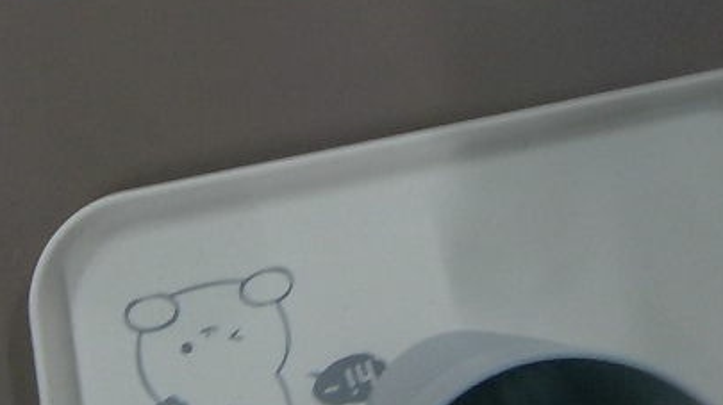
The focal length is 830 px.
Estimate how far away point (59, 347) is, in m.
0.284
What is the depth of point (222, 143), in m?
0.313
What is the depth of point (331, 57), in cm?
32.8
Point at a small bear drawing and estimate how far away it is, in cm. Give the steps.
Position in the image: (213, 339)
Endpoints: (150, 394), (284, 363)
Size in pixels = sqrt((284 - 150)^2 + (394 - 363)^2) = 138 px
Real size: about 4.8 cm
Depth = focal length * real size / size in pixels = 830 * 4.8 / 138 = 28.9 cm
